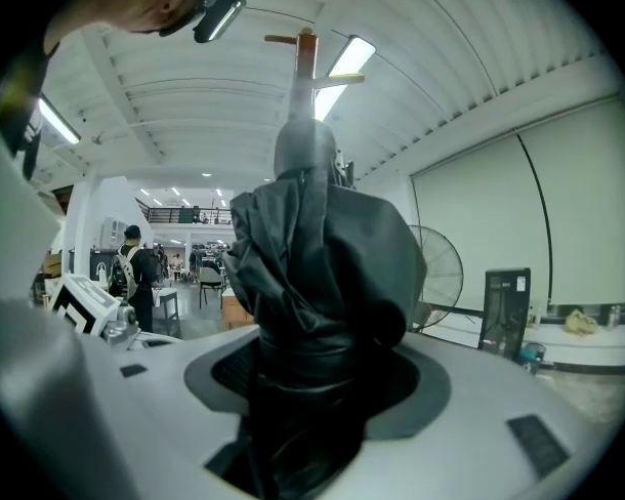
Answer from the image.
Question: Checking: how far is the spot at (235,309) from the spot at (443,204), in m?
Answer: 3.33 m

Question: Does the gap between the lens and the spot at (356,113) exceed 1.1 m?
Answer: yep

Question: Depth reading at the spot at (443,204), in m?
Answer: 1.84 m

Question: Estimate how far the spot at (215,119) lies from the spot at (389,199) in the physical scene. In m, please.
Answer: 3.00 m

